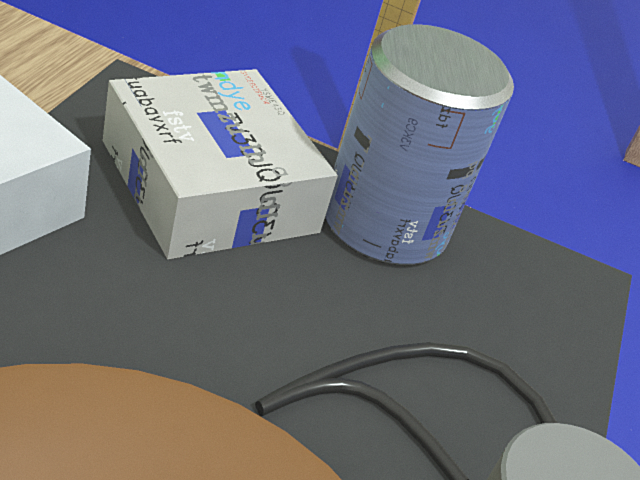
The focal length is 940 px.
Query: Depth estimate for the can at column 415, row 142, please. (Unit: centimetres) Tell me briefly.
Result: About 45.7cm from the camera.
Query: How far into the scene is the box at column 215, row 161, counting from the camera (centimetres)? Tell me briefly.
Result: That's 47.5cm.
Query: Find the real distance, not the image one, between point column 115, row 161 and point column 35, row 169. (Unit: centimetres) Tell me briefly.
Result: I'd say 8.9cm.
Query: How distant is the box at column 215, row 161 from the can at column 415, row 142 (centimetres)? Tell me briefly.
Result: About 10.1cm, straight-line.
Query: How far off is point column 631, row 34 from whoever took this picture (centimetres)? Tell me briefly.
Result: 275.7cm or so.
